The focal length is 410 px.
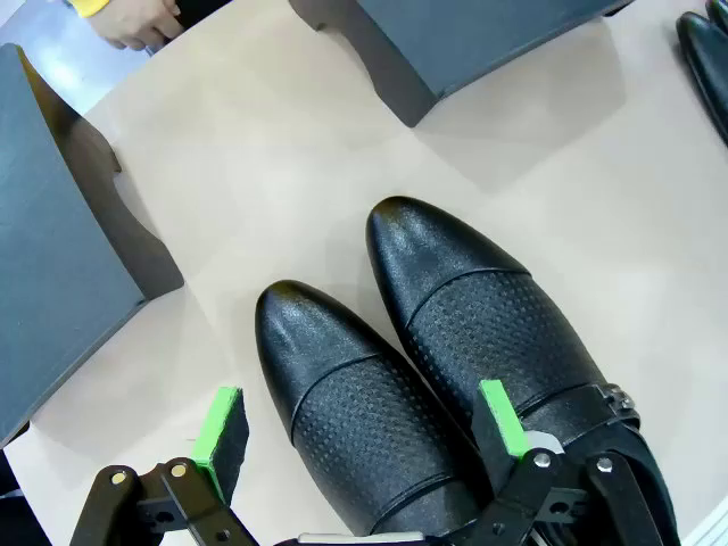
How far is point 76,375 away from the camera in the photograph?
10.57 inches

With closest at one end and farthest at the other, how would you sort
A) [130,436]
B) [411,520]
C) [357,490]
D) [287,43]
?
1. [411,520]
2. [357,490]
3. [130,436]
4. [287,43]

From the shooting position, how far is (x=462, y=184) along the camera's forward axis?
0.846 ft

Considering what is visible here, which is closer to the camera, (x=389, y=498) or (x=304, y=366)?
(x=389, y=498)

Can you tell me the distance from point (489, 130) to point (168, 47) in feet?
0.941

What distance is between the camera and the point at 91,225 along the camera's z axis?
0.656 feet

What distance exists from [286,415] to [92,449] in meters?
0.189

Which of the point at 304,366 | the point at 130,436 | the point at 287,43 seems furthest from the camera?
the point at 287,43

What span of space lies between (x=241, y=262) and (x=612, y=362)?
25.5cm

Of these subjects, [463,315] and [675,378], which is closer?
[463,315]

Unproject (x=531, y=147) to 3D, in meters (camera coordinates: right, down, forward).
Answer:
(0.115, -0.090, 0.257)

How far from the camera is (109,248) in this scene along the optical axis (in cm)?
20.2

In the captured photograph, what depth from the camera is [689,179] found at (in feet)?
0.790

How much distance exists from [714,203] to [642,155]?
7.8 cm

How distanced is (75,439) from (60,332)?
12.8 cm

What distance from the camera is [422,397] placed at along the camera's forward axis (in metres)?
0.198

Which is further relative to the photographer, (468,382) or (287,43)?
(287,43)

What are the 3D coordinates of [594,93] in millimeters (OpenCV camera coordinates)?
(175, -141, 257)

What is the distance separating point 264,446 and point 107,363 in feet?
0.453

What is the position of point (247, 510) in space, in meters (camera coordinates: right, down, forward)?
(-0.079, 0.157, 0.244)

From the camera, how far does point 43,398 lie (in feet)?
0.677

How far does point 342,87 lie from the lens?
0.907 ft

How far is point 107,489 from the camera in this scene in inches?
3.19
